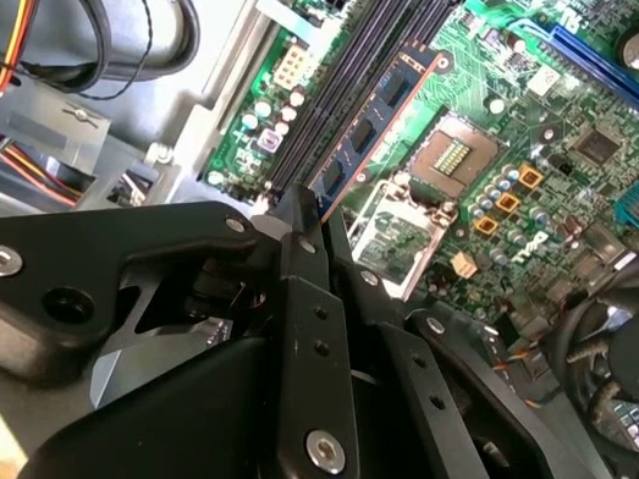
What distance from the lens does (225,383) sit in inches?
2.94

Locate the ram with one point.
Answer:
(380,124)

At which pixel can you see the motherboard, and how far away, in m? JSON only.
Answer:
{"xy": [536, 109], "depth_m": 0.265}

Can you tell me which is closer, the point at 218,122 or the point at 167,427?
the point at 167,427

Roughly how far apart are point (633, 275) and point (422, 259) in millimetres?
109

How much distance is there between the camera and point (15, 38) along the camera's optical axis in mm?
185

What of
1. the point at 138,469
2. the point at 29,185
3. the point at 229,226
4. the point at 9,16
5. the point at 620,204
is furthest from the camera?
the point at 620,204

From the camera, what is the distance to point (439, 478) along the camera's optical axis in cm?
6.7

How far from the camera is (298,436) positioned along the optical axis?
0.064 m

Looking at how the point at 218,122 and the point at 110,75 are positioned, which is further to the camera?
the point at 218,122

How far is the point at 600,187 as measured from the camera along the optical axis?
0.963 ft

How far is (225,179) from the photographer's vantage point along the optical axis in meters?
0.281

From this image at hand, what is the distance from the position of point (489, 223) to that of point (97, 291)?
0.868 ft

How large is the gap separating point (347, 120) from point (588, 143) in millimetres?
136

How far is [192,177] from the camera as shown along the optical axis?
0.949 ft

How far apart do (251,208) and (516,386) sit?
198 millimetres

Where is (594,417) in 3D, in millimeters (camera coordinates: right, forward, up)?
(134, 244, -87)

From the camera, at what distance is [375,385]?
0.298 ft

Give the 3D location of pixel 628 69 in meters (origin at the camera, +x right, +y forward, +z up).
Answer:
(0.157, 0.252, 0.087)
